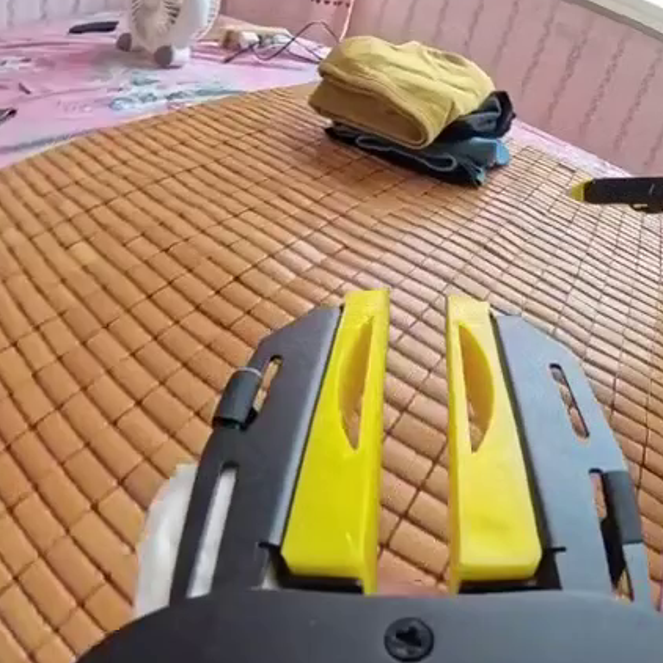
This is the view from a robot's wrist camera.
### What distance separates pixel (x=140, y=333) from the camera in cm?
31.1

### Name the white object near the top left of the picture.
It is a small white fan.

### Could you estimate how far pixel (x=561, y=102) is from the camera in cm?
111.5

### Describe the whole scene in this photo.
A gripper with yellow fingers and black side plates points across a brown mat made of small tiles. A stack of folded clothes sits on the mat, with part of another black and yellow device at the right edge. Behind them are a pink patterned sheet, a small white fan and a pink wall.

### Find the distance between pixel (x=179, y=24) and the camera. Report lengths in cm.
70.9

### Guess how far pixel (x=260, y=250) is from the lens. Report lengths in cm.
38.9

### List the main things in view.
Gripper, tiled mat, folded clothes, fan, patterned sheet, cable, wall

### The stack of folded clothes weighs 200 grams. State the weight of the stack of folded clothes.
The stack of folded clothes weighs 200 grams.

